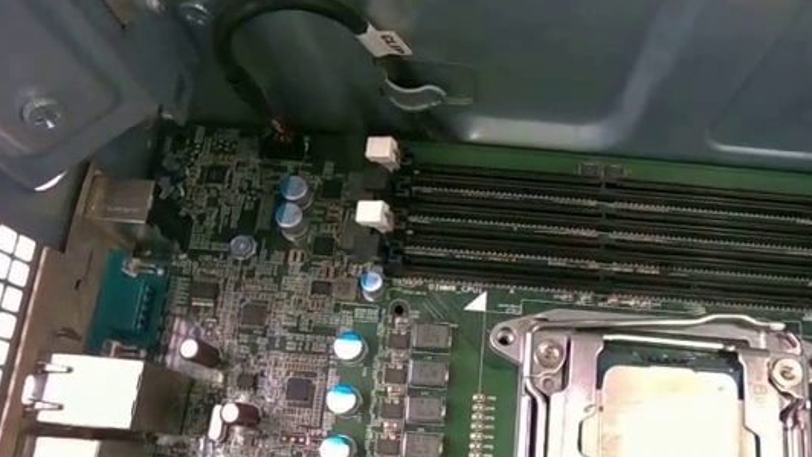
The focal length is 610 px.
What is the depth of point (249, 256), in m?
0.19
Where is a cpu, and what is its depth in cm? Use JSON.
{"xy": [667, 444], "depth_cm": 16.8}
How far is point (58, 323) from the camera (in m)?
0.15
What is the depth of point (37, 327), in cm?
14.6
